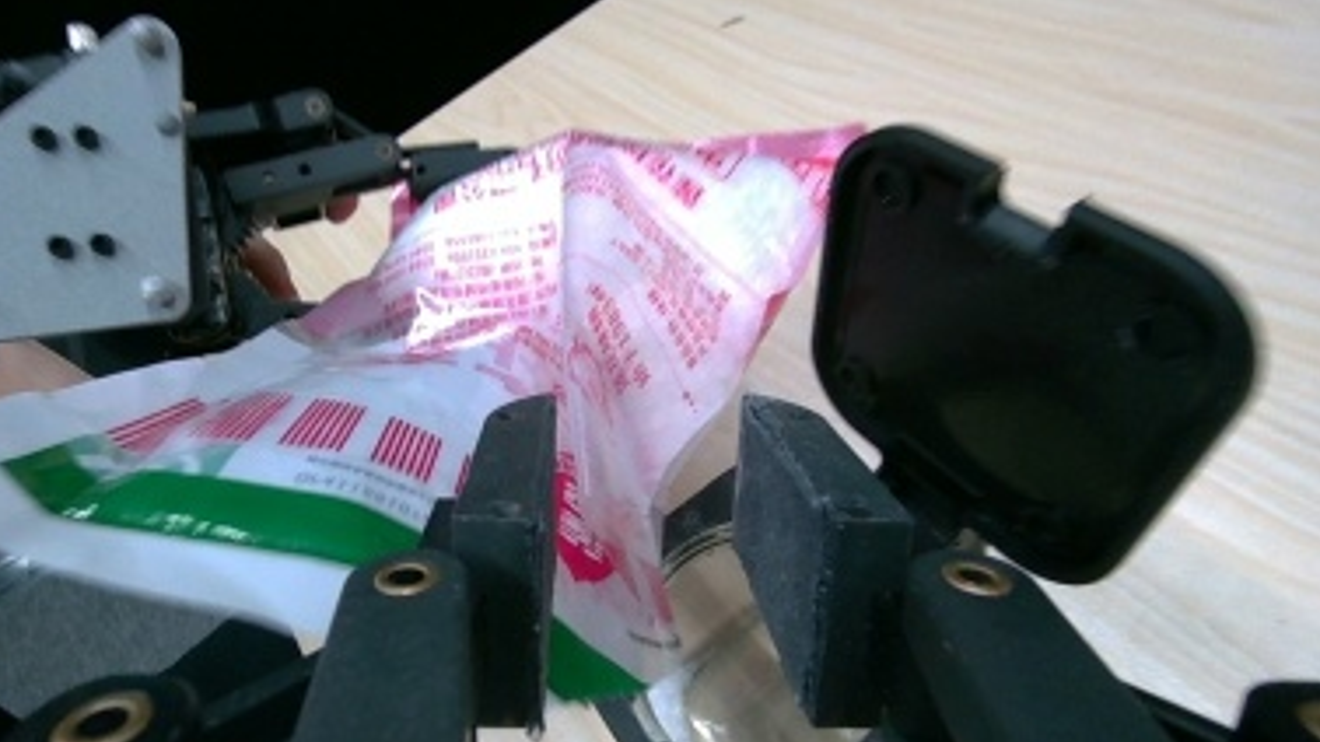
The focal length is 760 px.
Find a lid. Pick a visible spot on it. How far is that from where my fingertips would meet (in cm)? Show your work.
Where the fingertips would meet: pixel (642, 467), depth ~ 11.2 cm
Lid: pixel (1031, 341), depth ~ 12.1 cm
Forward = object depth - fingertip depth = 12.1 - 11.2 = 0.9 cm
Right of the fingertips ~ 6.3 cm
Down from the fingertips ~ -1.9 cm
Total distance = sqrt(forward**2 + right**2 + down**2) = sqrt(0.9**2 + 6.3**2 + (-1.9)**2) = 6.6 cm
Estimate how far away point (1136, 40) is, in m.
0.345
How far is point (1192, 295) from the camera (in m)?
0.095
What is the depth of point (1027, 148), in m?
0.327
